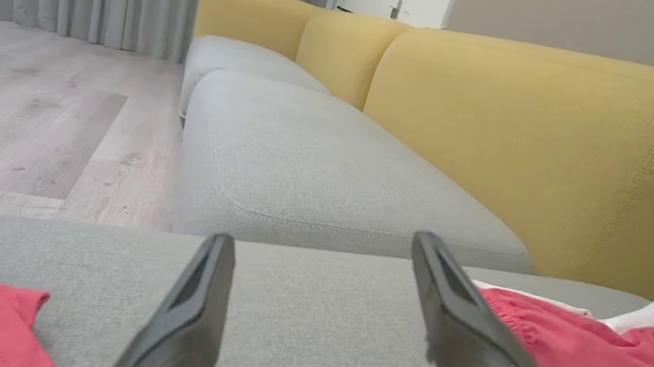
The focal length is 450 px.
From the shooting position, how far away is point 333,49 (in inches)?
82.42

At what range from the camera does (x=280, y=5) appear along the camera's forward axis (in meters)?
2.660

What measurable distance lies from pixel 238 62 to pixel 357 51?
1.530 feet

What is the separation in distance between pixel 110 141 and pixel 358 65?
3.108 ft

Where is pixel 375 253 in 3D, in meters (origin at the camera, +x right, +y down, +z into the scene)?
(0.069, 0.100, 0.632)

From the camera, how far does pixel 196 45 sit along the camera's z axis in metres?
2.233

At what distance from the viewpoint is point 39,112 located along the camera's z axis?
1624mm

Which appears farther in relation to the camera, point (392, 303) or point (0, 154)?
point (0, 154)

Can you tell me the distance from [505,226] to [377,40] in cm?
107.9

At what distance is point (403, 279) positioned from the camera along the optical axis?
42.6 cm

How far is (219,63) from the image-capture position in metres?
1.639

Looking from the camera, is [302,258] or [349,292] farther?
[302,258]

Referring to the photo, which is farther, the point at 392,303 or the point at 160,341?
the point at 392,303

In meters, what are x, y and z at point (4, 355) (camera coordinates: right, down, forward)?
(-0.149, 0.079, 0.197)

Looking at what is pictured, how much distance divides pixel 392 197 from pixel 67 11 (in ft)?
10.829

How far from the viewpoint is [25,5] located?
303.9 cm

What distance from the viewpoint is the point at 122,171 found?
1.349 meters

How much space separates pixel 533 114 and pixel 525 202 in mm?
179

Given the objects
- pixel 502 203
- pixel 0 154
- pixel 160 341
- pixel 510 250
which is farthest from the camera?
pixel 0 154

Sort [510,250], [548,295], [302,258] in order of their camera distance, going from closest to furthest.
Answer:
[302,258], [548,295], [510,250]

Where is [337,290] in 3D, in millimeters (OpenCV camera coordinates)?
(9, 88, 365)

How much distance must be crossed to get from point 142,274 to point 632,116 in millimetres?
753

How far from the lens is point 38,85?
1920 millimetres
